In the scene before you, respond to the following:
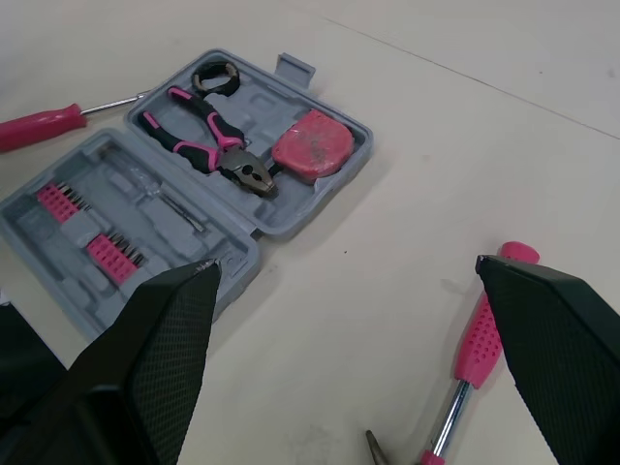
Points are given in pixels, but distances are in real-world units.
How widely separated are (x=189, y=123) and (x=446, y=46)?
0.852 feet

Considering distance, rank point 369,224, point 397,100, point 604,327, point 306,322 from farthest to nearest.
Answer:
point 397,100, point 369,224, point 306,322, point 604,327

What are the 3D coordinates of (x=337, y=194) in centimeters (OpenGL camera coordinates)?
(2.1, 3.0, -29.6)

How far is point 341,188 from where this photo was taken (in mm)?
298

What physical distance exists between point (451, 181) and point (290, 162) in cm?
12.6

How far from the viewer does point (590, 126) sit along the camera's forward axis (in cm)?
31.3

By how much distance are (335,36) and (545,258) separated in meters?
0.29

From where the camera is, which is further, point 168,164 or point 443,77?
point 443,77

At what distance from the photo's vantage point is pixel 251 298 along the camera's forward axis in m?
0.26

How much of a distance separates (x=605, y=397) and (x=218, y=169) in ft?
0.93

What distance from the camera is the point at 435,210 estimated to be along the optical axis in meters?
0.28

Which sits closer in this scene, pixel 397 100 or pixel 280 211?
pixel 280 211

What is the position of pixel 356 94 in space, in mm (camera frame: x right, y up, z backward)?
(41, 128, -350)

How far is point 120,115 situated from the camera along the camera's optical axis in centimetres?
36.5

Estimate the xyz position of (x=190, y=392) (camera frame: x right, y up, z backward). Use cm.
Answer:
(-2.5, -3.3, -7.8)

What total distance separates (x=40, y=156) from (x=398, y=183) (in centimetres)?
32.5

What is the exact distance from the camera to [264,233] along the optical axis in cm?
27.5

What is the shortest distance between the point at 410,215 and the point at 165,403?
9.57 inches

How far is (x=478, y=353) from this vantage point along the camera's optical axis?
0.22 metres

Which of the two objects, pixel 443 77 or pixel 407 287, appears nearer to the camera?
pixel 407 287

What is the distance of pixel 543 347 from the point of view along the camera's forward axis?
0.242ft

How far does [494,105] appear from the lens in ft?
1.09

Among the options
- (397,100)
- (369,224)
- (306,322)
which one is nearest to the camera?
(306,322)
